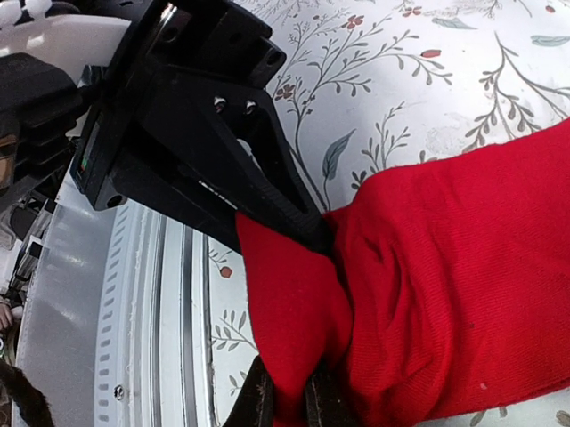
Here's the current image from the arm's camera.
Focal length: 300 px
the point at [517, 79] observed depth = 9.8 centimetres.
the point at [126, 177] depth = 9.6 centimetres.
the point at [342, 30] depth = 19.0 centimetres.
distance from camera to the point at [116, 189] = 9.9 centimetres.
